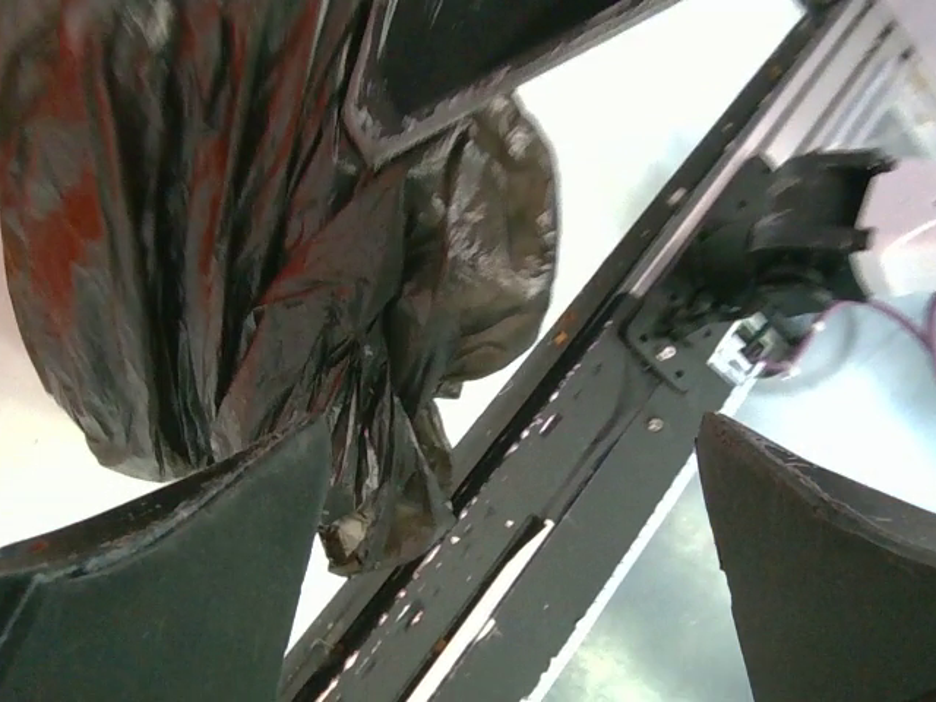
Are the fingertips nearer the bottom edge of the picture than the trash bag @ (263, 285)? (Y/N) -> Y.
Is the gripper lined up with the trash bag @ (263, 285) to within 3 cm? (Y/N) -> N.
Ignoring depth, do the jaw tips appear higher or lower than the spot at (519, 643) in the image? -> Higher.
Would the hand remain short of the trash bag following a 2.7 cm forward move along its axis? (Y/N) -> Y.
